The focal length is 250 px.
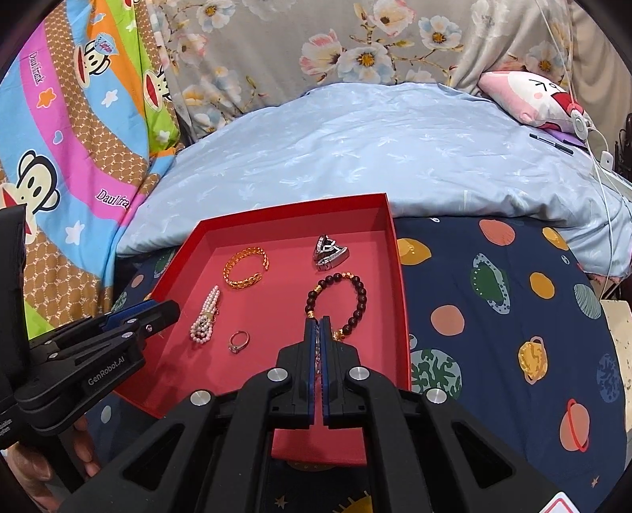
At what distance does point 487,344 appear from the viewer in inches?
6.00

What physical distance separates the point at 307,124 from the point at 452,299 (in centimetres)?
61.0

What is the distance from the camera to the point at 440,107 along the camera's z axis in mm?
596

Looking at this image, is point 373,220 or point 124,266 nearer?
point 373,220

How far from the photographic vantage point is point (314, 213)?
0.914 feet

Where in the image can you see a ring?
(239,341)

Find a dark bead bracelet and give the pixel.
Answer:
(340, 304)

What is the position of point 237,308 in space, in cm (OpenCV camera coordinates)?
(-8.1, 5.3, 24.4)

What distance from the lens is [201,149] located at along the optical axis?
0.720 metres

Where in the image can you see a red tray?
(397, 284)

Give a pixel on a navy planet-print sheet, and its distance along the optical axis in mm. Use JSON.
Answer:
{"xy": [496, 316], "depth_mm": 167}

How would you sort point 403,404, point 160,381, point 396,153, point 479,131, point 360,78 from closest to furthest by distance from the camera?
point 403,404 < point 160,381 < point 396,153 < point 479,131 < point 360,78

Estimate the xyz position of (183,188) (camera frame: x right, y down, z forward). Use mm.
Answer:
(-286, -149, 464)

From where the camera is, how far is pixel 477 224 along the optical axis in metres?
0.240

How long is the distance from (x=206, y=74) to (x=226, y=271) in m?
1.000

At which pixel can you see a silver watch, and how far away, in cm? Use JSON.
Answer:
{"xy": [329, 252], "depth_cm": 25.6}

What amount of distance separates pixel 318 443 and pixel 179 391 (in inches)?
5.46

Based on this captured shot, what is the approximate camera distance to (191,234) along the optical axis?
11.31 inches

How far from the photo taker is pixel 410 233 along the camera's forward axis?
10.24 inches

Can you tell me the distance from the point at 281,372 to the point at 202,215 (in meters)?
0.329

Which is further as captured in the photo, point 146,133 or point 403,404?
point 146,133

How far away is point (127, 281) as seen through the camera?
377 millimetres

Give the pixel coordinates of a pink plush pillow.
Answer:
(532,97)
